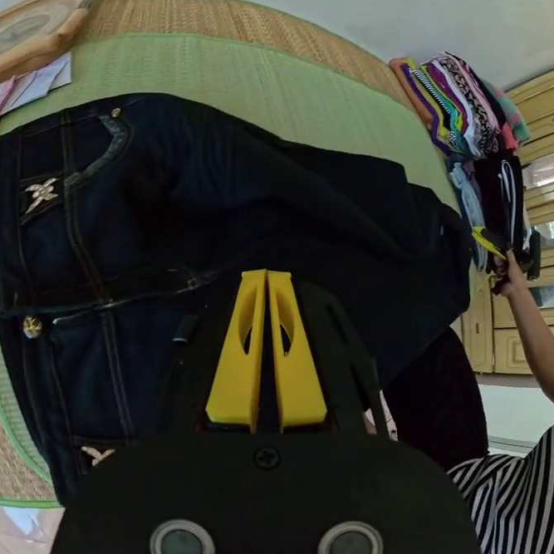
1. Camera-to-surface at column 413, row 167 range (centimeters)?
63 cm
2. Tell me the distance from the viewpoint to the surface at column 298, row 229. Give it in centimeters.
35 cm
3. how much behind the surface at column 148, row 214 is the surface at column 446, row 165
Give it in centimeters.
57 cm
